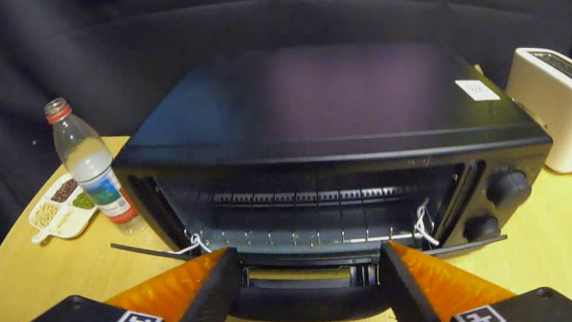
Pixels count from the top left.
how far is it the toaster oven located at (332, 152) to point (499, 22)
No need to be exact. 573 mm
Tell me the distance from the viewpoint to the toaster oven located at (332, 152). No need to be exact. 163 mm
depth from camera for point (135, 258)
No need to be exact. 317 mm
Which is farther away in this picture, point (381, 61) or point (526, 124)? point (381, 61)
Roughly how far is point (394, 54) from point (526, 124) in the actual scene? No need to be exact. 166 mm
Give an estimate of the distance between point (77, 23) and point (381, 61). No need to be exact. 624 mm
What is the Euclidean distance between point (417, 161) and point (135, 258)? No need to be exact. 339 mm
